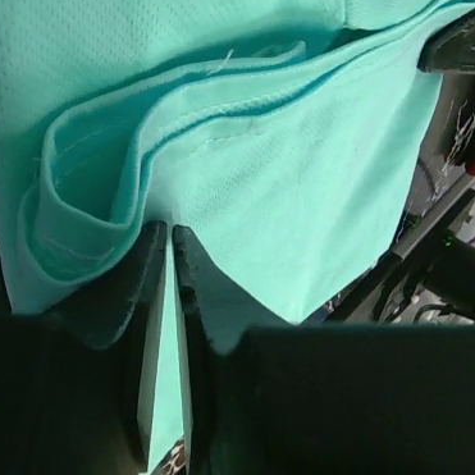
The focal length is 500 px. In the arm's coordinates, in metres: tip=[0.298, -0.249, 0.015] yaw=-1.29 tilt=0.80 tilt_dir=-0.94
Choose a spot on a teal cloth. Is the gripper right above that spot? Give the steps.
Teal cloth: at (152, 10)
Spot straight below the gripper: (164, 237)
Error right in the picture ~ 0.000 m
Error up in the picture ~ 0.066 m
Picture right, in the arm's axes = (cos(yaw), sin(yaw)) = (cos(-1.29), sin(-1.29)) = (0.277, -0.961)
Picture up, in the arm's axes = (-sin(yaw), cos(yaw)) = (0.961, 0.277)
Move = error right * picture right + error up * picture up = 0.000 * (0.277, -0.961) + 0.066 * (0.961, 0.277) = (0.063, 0.018) m
Goal = tip + move = (0.298, -0.249) + (0.063, 0.018) = (0.361, -0.231) m
Distance to move = sqrt(0.063**2 + 0.018**2) = 0.066 m
Lined up (within 0.02 m)? 0.066 >= 0.02, so no
